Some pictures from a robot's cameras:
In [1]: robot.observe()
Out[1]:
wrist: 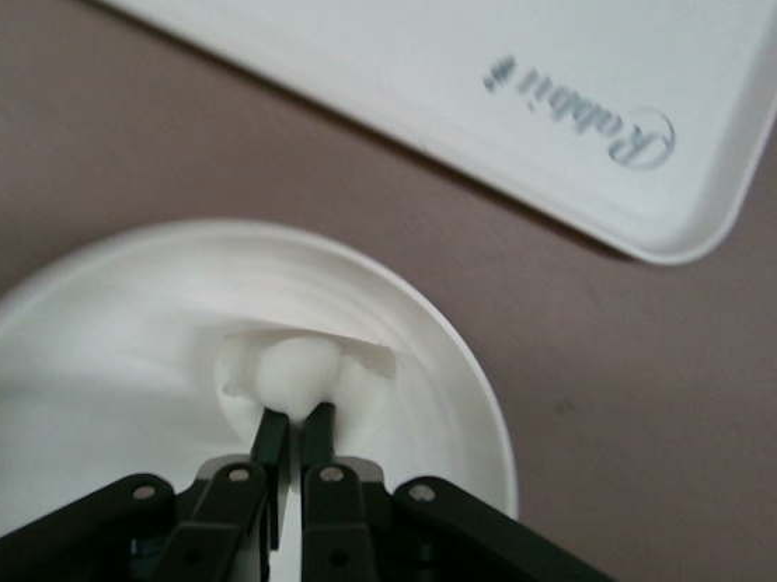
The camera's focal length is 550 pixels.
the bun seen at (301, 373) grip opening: 1 in
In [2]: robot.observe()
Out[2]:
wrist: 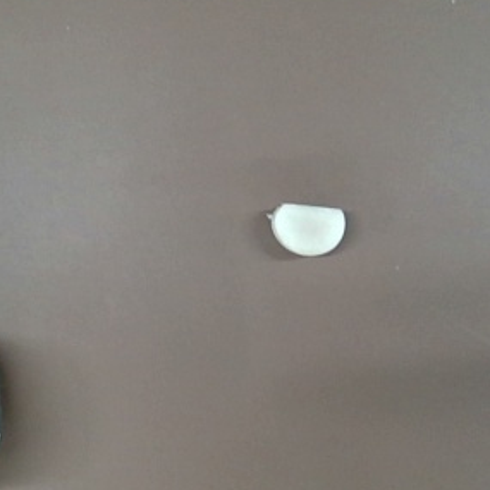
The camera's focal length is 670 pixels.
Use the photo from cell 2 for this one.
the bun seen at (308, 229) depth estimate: 23 in
